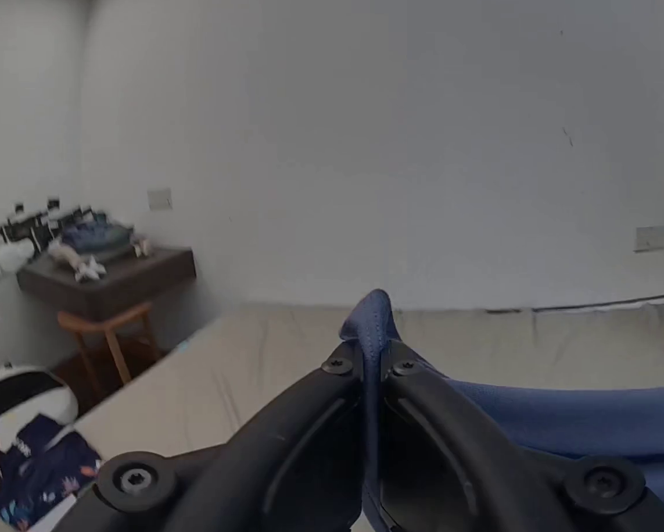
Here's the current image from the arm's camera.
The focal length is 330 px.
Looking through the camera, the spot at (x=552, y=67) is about 81.2 centimetres away.
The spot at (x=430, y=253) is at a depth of 116.2 centimetres.
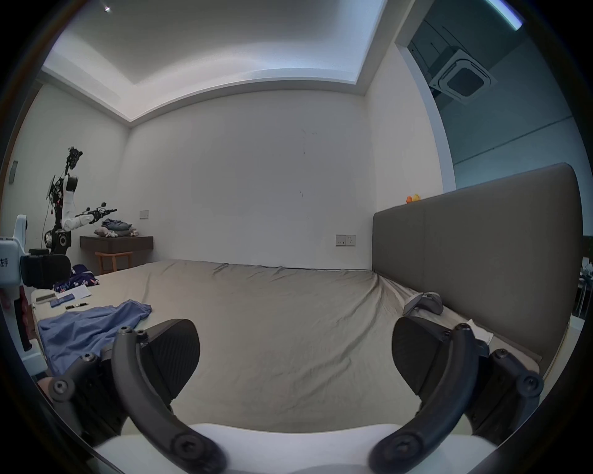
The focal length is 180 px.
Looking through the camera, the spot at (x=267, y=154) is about 145.9 centimetres away.
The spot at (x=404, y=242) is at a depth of 90.2 centimetres.
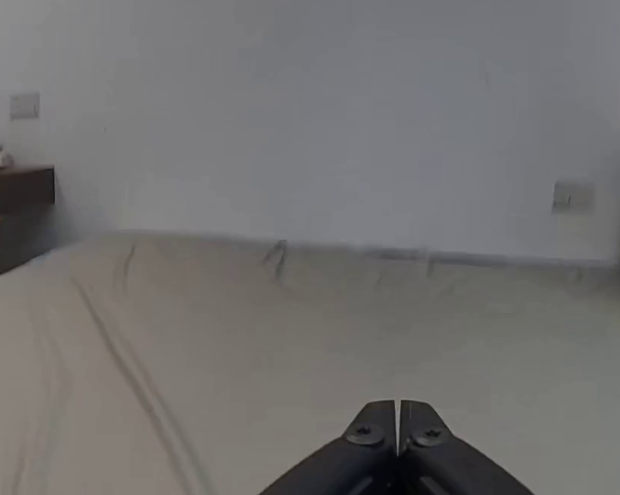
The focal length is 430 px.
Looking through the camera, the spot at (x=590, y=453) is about 43.9 centimetres away.
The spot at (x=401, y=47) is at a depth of 128.7 centimetres.
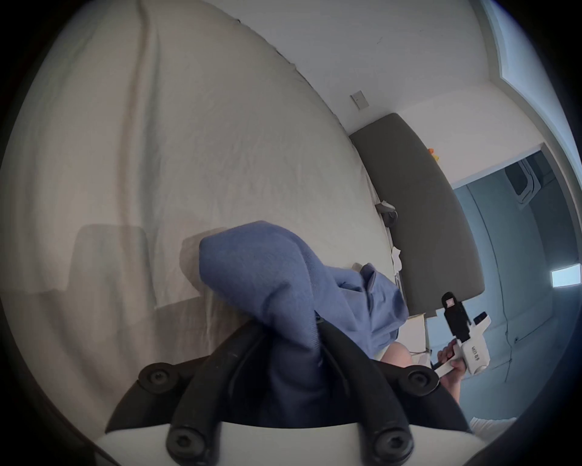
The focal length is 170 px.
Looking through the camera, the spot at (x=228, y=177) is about 13.3 centimetres away.
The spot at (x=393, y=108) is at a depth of 104.3 centimetres.
